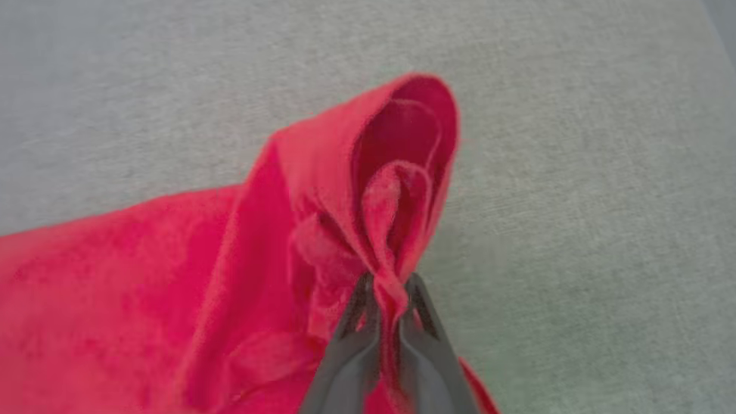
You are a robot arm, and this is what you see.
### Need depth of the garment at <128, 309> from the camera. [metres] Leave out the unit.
0.154

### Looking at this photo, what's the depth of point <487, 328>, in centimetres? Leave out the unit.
14.7

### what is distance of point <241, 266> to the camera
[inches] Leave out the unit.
5.8

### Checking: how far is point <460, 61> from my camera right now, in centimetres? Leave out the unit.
18.2

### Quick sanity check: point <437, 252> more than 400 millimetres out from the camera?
No

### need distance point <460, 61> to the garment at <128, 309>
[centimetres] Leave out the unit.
18.4

